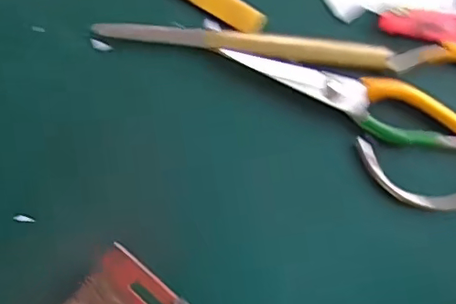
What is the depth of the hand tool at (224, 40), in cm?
33.3
